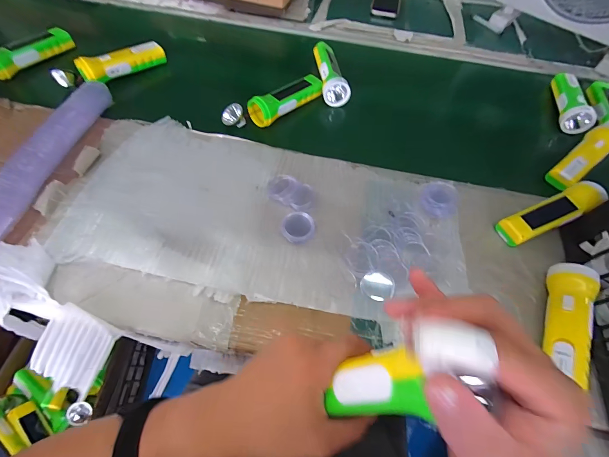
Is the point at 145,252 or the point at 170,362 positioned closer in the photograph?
the point at 170,362

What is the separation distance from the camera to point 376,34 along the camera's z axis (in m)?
0.731

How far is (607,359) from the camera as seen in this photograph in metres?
0.368

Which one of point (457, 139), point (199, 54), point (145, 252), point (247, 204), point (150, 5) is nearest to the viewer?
point (145, 252)

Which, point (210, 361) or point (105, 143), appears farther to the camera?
point (105, 143)

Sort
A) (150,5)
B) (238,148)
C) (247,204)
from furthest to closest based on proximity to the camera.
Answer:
(150,5) > (238,148) > (247,204)

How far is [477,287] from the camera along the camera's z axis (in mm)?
412

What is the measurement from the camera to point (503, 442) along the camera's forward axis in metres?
0.126

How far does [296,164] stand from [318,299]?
9.26 inches

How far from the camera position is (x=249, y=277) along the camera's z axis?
399mm

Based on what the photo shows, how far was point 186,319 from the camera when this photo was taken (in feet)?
1.205

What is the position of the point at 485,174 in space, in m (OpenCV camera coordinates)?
(0.637, -0.189, 1.031)

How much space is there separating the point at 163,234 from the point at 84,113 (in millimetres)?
275

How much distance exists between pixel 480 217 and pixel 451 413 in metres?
0.420

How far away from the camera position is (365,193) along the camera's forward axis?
0.478 m

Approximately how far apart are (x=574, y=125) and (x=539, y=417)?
68.6cm

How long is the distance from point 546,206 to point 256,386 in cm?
49.4

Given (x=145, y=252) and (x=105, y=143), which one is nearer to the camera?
(x=145, y=252)

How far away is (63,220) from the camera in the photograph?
42.6 centimetres

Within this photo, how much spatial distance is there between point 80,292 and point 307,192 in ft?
1.096

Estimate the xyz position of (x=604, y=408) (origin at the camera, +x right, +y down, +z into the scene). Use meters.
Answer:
(0.356, 0.213, 0.348)

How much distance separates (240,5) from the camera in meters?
0.733

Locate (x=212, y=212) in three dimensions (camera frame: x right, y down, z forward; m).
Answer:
(-0.139, -0.024, 0.444)
